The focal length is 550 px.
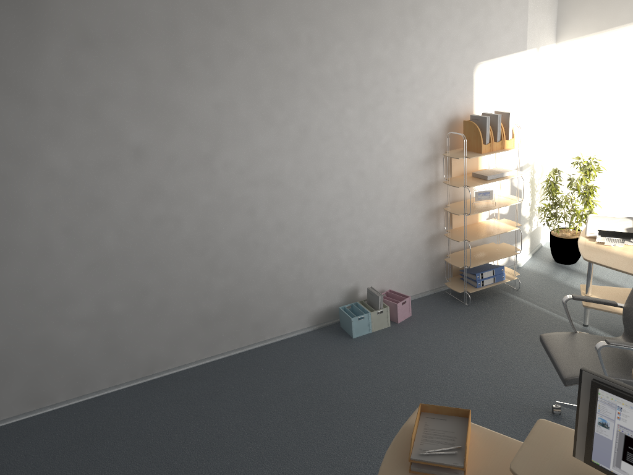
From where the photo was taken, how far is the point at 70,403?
165 inches

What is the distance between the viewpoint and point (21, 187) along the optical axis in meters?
3.65

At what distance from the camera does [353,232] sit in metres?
4.79

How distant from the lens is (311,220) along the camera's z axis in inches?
181

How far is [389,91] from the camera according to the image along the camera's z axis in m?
4.54

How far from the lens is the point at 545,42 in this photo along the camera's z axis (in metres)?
5.31

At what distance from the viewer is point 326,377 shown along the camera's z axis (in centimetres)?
419

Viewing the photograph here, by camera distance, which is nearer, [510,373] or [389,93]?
[510,373]

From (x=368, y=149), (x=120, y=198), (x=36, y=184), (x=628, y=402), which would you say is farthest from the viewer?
(x=368, y=149)

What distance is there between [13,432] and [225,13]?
3.35 m

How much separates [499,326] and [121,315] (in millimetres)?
3079

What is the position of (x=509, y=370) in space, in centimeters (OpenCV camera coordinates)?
(143, 98, 406)

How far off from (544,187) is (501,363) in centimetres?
259

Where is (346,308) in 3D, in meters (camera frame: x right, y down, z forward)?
(0.26, 0.62, 4.80)

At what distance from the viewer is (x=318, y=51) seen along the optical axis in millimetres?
4203

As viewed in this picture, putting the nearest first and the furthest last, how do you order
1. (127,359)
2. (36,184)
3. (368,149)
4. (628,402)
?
(628,402) → (36,184) → (127,359) → (368,149)

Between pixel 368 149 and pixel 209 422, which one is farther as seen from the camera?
pixel 368 149

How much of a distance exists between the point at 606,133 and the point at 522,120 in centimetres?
102

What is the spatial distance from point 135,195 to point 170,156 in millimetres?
385

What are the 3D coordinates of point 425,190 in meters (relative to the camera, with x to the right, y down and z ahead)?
(0.99, -0.43, 4.97)

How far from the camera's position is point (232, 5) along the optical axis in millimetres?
3857

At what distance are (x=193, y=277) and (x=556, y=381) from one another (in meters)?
2.79

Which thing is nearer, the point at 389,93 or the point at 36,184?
the point at 36,184
